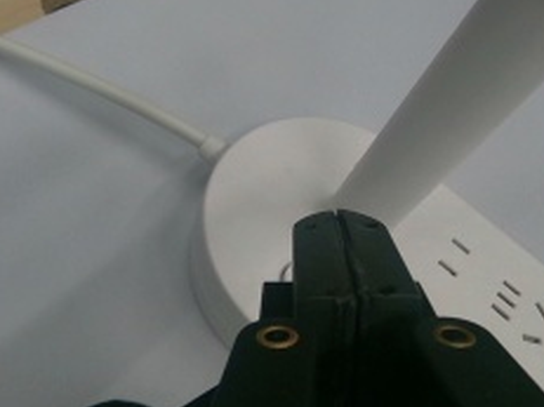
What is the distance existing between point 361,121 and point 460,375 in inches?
7.93

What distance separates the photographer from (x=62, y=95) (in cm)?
20.9

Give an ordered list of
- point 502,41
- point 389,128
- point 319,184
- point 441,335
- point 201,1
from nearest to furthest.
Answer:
point 441,335 < point 502,41 < point 389,128 < point 319,184 < point 201,1

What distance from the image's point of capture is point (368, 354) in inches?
3.06

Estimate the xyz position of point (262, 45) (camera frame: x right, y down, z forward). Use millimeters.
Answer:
(-5, -79, 260)

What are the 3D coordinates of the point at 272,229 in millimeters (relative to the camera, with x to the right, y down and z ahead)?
(0, 9, 168)

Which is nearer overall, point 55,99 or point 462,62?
point 462,62

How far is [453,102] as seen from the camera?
0.115 m

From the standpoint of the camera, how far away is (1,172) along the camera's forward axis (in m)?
0.184

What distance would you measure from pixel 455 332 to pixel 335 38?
23.5 cm

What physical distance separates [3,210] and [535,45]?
0.167 metres

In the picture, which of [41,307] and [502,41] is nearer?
[502,41]

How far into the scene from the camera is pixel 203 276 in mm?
166

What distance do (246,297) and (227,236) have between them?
0.021 metres

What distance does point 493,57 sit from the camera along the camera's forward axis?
4.05 inches

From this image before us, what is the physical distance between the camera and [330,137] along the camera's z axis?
197 millimetres

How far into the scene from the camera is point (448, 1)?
1.097 feet

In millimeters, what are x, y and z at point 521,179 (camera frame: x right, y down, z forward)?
(131, -12, 264)

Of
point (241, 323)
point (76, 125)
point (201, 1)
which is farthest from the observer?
point (201, 1)

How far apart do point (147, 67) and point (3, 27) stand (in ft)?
0.260

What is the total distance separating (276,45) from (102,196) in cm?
12.5

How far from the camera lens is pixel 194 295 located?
18.1 centimetres
